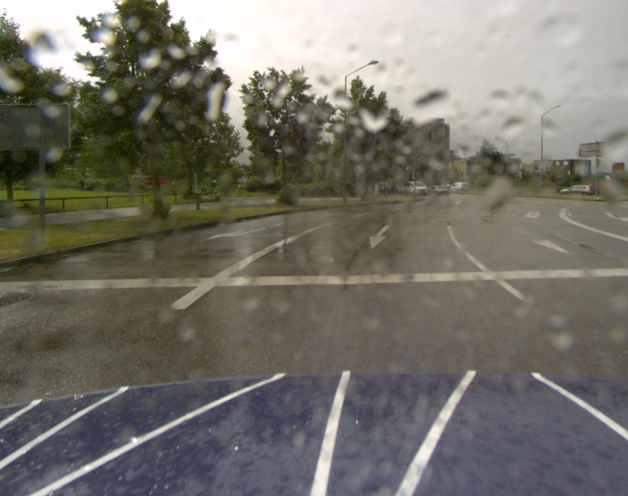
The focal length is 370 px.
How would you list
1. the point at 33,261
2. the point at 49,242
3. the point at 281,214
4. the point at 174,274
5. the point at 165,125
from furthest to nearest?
the point at 281,214, the point at 165,125, the point at 49,242, the point at 33,261, the point at 174,274

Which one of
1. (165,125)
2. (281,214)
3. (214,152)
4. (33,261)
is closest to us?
(33,261)

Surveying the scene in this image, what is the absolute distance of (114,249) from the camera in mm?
10303

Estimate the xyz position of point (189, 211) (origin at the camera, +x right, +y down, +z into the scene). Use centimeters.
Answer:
(-640, -197, 2012)

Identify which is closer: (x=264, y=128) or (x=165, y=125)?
(x=165, y=125)

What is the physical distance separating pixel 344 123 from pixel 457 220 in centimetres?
1482

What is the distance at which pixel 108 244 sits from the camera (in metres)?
10.2

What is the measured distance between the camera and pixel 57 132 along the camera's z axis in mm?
9121

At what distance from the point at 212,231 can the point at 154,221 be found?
241 centimetres

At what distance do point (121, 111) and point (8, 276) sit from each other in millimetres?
7026

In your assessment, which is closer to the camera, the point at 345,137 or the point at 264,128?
the point at 264,128

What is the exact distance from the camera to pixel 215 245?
10406 millimetres

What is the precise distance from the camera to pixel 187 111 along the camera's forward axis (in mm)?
15210

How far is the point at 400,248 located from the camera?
9.52m

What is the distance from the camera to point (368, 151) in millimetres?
33145

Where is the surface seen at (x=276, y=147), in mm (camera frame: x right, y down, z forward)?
(-2536, -6959, 25322)

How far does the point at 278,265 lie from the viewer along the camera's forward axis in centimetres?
766

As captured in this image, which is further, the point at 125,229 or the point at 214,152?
the point at 214,152

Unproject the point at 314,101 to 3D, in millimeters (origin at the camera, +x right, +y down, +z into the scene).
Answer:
(51, -9299, 22531)

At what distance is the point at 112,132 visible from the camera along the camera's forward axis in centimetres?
1429

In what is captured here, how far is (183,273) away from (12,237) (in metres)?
7.91

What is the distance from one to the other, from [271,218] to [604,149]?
28464 mm

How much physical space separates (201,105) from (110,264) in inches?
354
